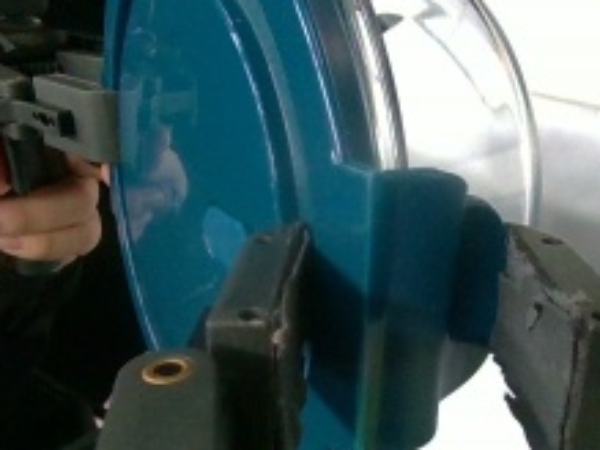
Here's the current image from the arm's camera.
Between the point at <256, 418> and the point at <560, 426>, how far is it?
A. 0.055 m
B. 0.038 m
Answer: B
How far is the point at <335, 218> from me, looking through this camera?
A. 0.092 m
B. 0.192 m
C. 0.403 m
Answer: A
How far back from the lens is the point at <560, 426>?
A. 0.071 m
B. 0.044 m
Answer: A
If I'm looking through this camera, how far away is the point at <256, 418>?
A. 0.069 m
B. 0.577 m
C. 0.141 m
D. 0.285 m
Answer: A
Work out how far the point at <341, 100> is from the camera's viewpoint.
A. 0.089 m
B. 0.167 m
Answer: A
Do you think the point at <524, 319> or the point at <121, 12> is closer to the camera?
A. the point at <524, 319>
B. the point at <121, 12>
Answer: A
